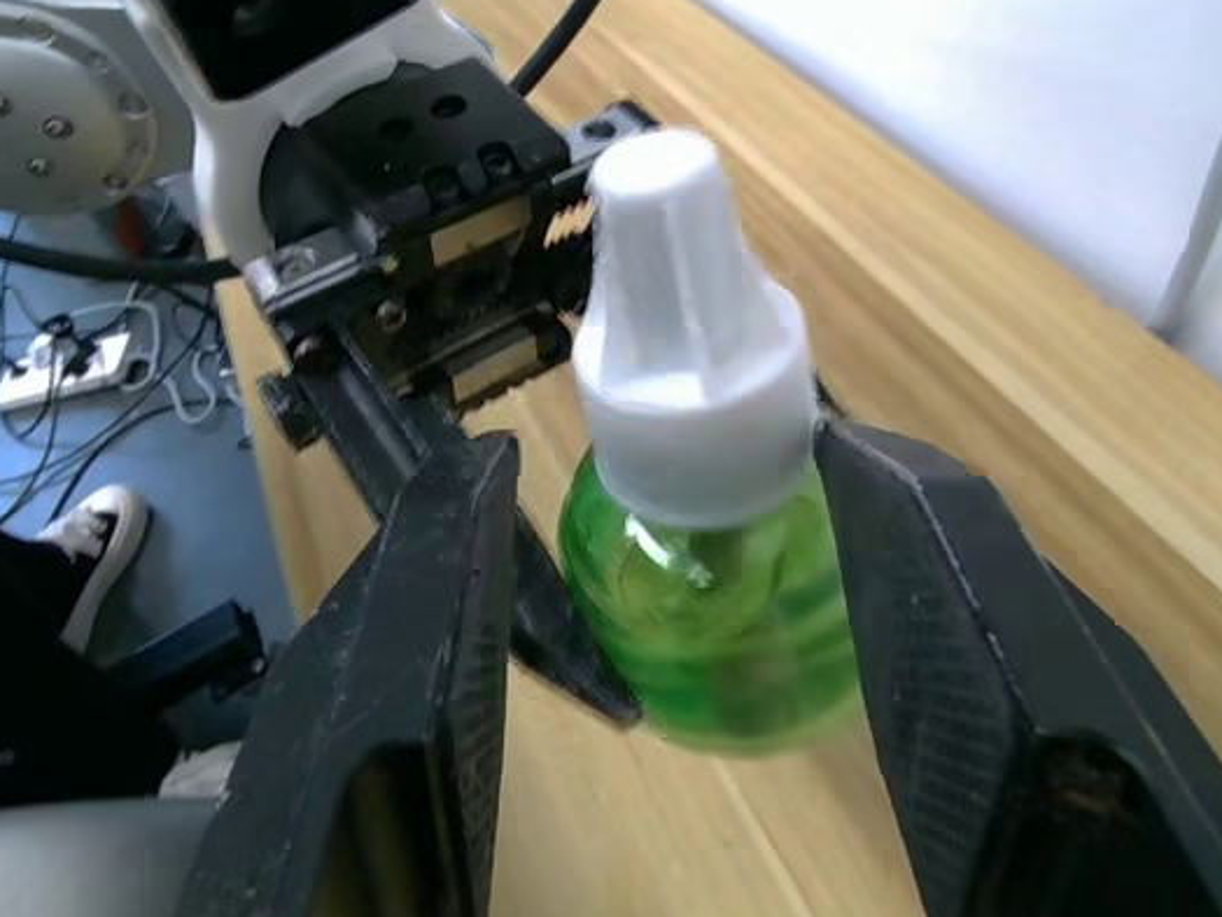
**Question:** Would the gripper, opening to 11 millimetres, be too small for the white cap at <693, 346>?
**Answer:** yes

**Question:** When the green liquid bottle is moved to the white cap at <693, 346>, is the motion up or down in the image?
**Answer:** up

